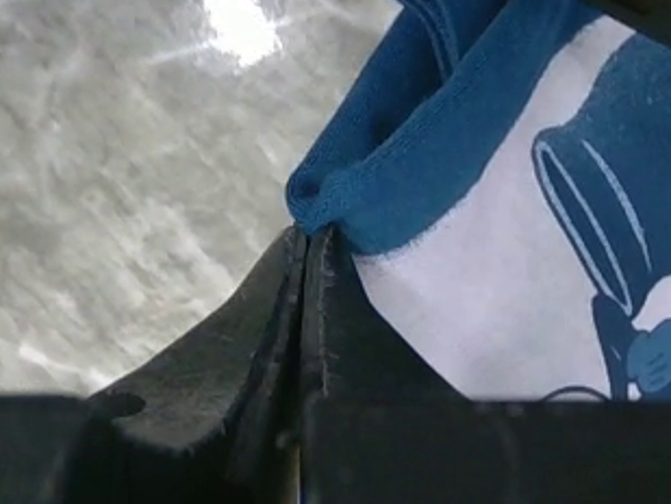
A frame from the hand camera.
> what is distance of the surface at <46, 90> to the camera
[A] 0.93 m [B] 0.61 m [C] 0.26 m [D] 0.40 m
[C]
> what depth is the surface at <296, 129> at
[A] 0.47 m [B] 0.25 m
[B]
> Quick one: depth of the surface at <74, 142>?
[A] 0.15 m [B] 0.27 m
[B]
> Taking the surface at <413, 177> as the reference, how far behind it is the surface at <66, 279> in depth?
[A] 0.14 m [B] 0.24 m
[A]
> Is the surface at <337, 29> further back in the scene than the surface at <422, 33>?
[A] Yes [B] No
[A]
